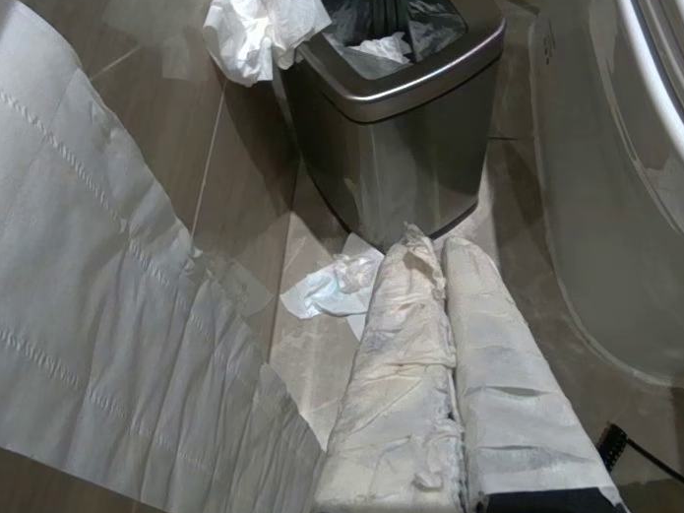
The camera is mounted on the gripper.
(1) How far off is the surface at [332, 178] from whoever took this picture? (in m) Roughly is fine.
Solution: Roughly 0.68 metres.
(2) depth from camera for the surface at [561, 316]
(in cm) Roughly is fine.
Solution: Roughly 72 centimetres.
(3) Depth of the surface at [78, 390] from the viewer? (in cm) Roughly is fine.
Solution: Roughly 19 centimetres.
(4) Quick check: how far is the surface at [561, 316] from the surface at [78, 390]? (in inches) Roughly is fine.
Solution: Roughly 25 inches.
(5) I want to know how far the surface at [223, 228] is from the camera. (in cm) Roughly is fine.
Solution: Roughly 59 centimetres.
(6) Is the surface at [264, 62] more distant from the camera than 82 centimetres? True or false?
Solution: False.
